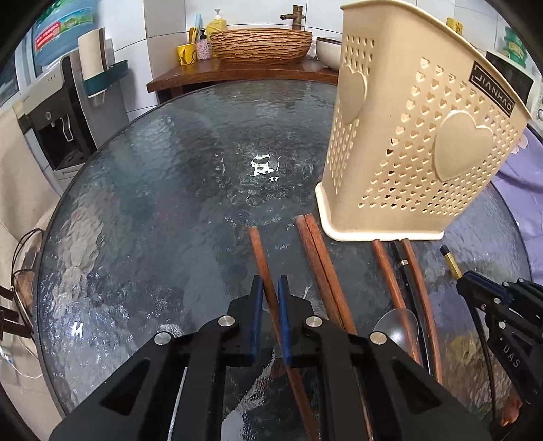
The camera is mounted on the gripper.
Estimate the distance between the camera and the beige holder at (408, 135).
Answer: about 75 mm
Say how far the beige holder at (408, 135) is from the surface at (342, 301).
Answer: about 100 mm
Depth-wise, the surface at (313, 155) or the surface at (124, 300): which comes first?
Answer: the surface at (124, 300)
Seen from the camera, which is farther off, the surface at (369, 108) or the surface at (398, 293)?
Answer: the surface at (398, 293)
how far away is the surface at (265, 145) from the camera in this shot
Answer: about 227 mm
